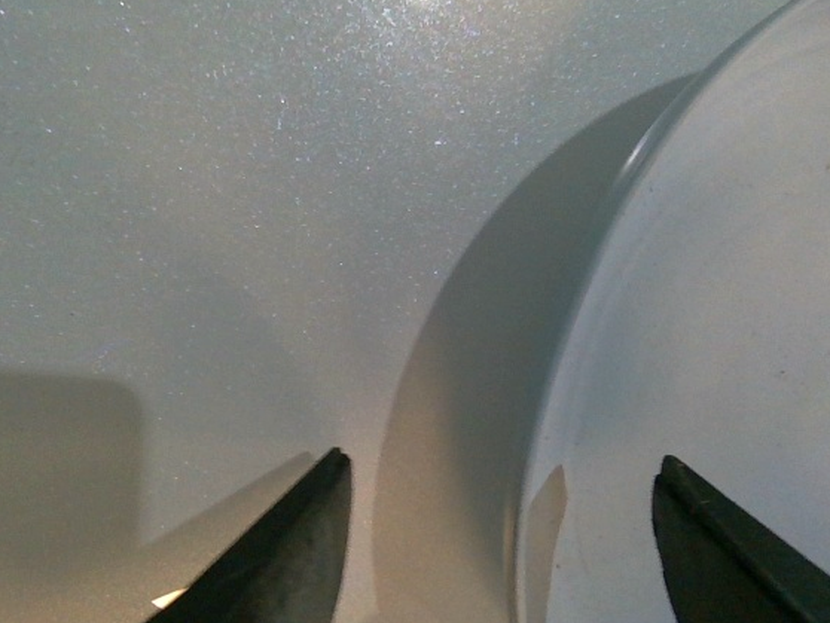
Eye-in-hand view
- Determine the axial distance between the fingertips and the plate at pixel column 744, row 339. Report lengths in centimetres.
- 3.9 cm from the fingertips.
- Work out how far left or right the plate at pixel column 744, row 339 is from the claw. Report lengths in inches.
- I'd say 2.3 in right.
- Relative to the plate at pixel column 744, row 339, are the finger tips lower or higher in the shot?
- In the shot, the finger tips appear lower than the plate at pixel column 744, row 339.
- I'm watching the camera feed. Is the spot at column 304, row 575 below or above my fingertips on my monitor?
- The spot at column 304, row 575 appears below the fingertips in the frame.
